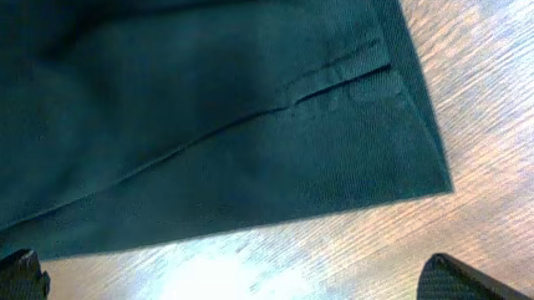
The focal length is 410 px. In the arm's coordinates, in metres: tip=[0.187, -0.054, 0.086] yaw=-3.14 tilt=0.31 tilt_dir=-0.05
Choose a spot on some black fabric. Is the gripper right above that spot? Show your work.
Black fabric: at (131, 77)
Where the gripper would land: (300, 119)
Gap right in the picture ≈ -0.084 m
Gap up in the picture ≈ 0.011 m
Picture right, in the arm's axes = (cos(yaw), sin(yaw)) = (cos(-3.14), sin(-3.14)) = (-1.000, -0.002)
Picture up, in the arm's axes = (-sin(yaw), cos(yaw)) = (0.002, -1.000)
Move = gap right × picture right + gap up × picture up = -0.084 × (-1.000, -0.002) + 0.011 × (0.002, -1.000) = (0.084, -0.011) m
Target = tip + move = (0.187, -0.054) + (0.084, -0.011) = (0.271, -0.065) m
Length of the move = √(0.084² + (-0.011)²) = 0.085 m
Lined up (within 0.02 m)? 0.085 ≥ 0.02, so no
